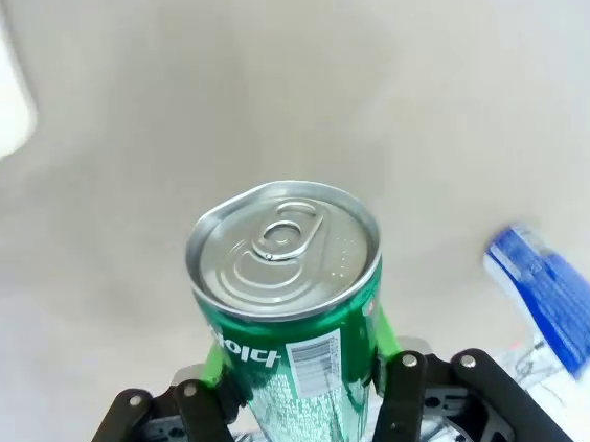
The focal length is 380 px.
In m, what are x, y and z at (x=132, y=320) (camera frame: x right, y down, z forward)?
(-0.113, 0.069, 0.241)

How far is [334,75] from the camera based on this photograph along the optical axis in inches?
6.99

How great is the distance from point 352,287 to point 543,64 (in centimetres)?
21.4

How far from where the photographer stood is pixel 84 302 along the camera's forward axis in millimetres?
225

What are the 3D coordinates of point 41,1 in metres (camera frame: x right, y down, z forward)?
(-0.116, -0.101, 0.124)

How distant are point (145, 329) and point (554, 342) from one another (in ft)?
0.914

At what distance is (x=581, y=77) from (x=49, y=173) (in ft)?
1.144

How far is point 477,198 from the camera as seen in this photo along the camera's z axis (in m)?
0.241

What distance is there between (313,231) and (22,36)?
164 millimetres

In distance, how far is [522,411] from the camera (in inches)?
3.23

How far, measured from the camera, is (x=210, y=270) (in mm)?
97

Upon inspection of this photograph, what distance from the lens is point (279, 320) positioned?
0.087 meters

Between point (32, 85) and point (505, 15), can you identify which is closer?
point (32, 85)

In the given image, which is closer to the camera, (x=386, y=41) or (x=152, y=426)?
(x=152, y=426)

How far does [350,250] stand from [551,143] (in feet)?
0.742

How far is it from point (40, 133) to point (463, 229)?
0.899ft

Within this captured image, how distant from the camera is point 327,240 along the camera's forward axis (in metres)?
0.101

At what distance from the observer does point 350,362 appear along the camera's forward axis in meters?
0.103

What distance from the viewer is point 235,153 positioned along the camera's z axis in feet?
0.628

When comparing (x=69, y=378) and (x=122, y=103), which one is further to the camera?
(x=69, y=378)

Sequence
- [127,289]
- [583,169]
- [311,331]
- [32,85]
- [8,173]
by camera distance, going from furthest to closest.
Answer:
[583,169]
[127,289]
[8,173]
[32,85]
[311,331]

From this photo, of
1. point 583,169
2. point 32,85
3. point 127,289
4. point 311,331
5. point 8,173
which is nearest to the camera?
point 311,331

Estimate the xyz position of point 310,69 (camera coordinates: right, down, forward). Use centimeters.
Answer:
(0.8, -7.3, 17.4)
